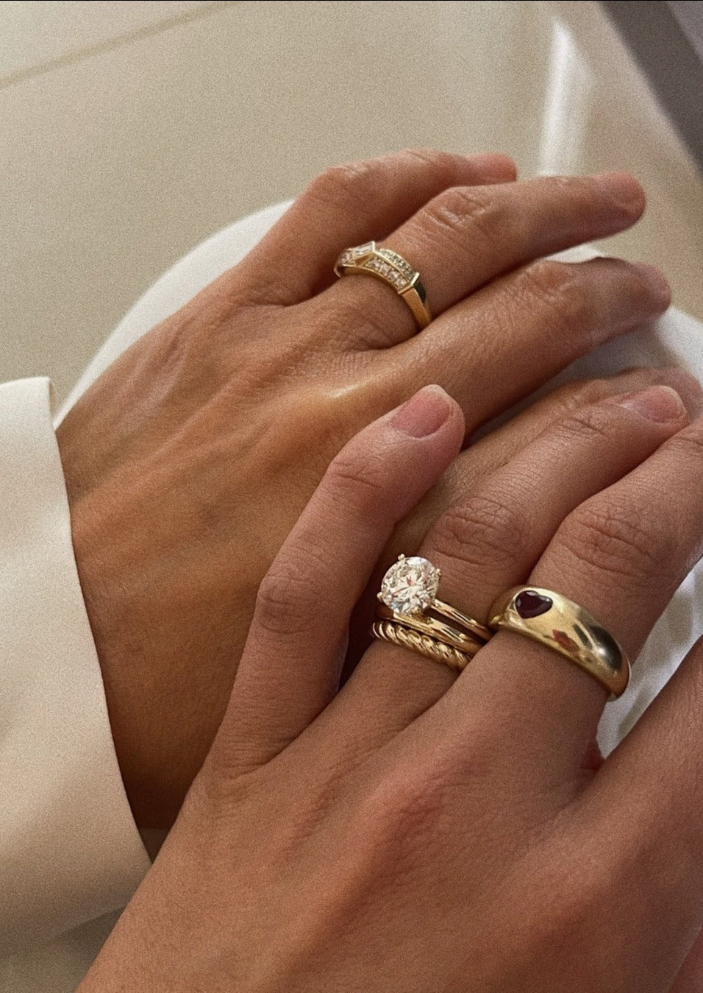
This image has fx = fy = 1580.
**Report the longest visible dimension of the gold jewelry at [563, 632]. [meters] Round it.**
0.02 m

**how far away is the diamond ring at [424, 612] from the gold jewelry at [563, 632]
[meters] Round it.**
0.02 m

